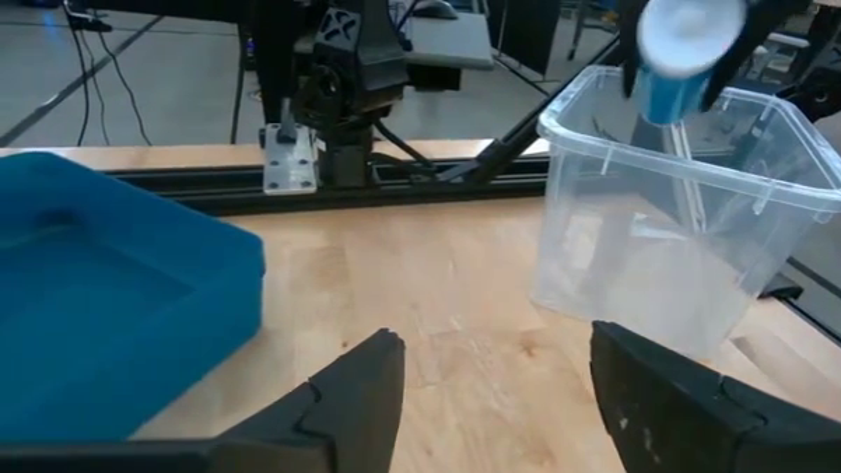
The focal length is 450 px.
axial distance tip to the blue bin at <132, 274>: 0.222 m
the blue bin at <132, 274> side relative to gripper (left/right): left
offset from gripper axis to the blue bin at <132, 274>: left by 0.257 m, down by 0.076 m
